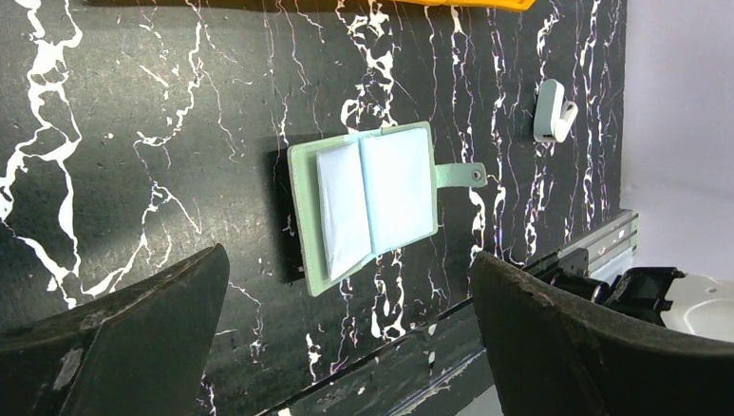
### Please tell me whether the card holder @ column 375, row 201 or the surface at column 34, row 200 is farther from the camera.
The card holder @ column 375, row 201.

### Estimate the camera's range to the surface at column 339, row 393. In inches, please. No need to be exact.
14in.

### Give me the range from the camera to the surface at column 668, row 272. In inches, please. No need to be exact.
17in.

